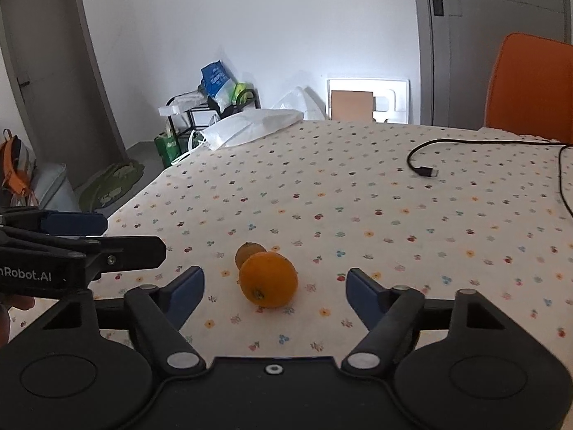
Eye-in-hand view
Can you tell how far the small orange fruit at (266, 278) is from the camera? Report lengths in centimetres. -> 19.5 centimetres.
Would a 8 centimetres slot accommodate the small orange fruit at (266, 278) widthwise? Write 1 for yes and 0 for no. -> 1
